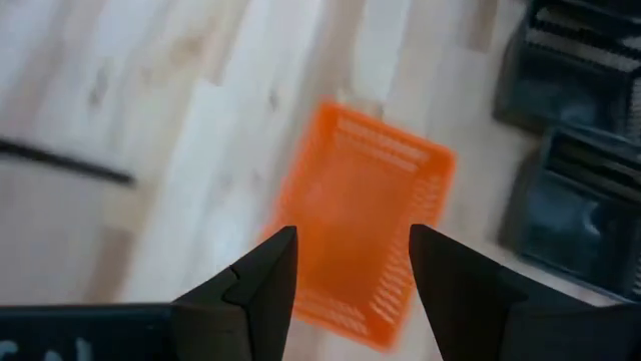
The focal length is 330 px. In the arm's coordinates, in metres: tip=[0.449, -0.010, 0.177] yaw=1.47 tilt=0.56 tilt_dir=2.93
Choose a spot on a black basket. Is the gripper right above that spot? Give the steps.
Black basket: pixel (573, 215)
Going straight down, the gripper lands at: (323, 248)
Offset right in the picture ≈ 0.227 m
Offset up in the picture ≈ 0.027 m
Picture right, in the arm's axes = (cos(yaw), sin(yaw)) = (cos(1.47), sin(1.47)) = (0.101, 0.995)
Picture up, in the arm's axes = (-sin(yaw), cos(yaw)) = (-0.995, 0.101)
Move = offset right × picture right + offset up × picture up = 0.227 × (0.101, 0.995) + 0.027 × (-0.995, 0.101) = (-0.004, 0.229) m
New position = tip + move = (0.449, -0.010) + (-0.004, 0.229) = (0.445, 0.219) m
Length of the move = √((-0.004)² + 0.229²) = 0.229 m
Lined up (within 0.02 m)? 0.229 ≥ 0.02, so no
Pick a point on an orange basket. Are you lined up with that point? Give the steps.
Orange basket: pixel (368, 181)
Going straight down, the gripper lands at: (323, 248)
Offset right in the picture ≈ 0.040 m
Offset up in the picture ≈ 0.058 m
Picture right, in the arm's axes = (cos(yaw), sin(yaw)) = (cos(1.47), sin(1.47)) = (0.101, 0.995)
Picture up, in the arm's axes = (-sin(yaw), cos(yaw)) = (-0.995, 0.101)
Move = offset right × picture right + offset up × picture up = 0.040 × (0.101, 0.995) + 0.058 × (-0.995, 0.101) = (-0.054, 0.046) m
New position = tip + move = (0.449, -0.010) + (-0.054, 0.046) = (0.395, 0.036) m
Length of the move = √((-0.054)² + 0.046²) = 0.071 m
Lined up (within 0.02 m)? 0.071 ≥ 0.02, so no
